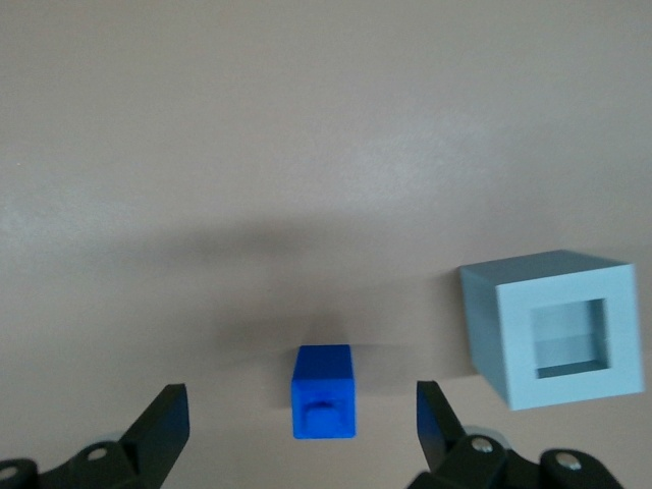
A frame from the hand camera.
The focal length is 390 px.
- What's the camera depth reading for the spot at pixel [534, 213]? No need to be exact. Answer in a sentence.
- That's 33 cm.
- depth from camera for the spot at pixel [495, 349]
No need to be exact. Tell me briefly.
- Roughly 28 cm.
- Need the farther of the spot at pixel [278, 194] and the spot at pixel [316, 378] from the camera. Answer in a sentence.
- That would be the spot at pixel [278, 194].
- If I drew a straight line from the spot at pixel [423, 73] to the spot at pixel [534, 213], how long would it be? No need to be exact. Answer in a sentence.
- It's about 15 cm.
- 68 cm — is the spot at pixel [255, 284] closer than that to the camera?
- yes
